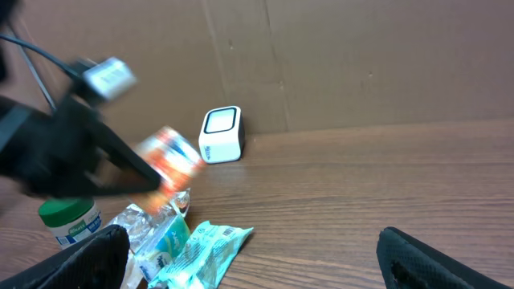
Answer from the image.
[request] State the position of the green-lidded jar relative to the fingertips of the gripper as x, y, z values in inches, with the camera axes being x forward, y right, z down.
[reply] (10.7, -10.3, 2.7)
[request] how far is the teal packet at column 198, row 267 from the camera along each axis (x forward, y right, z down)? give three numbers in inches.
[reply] (11.0, -2.4, 5.3)
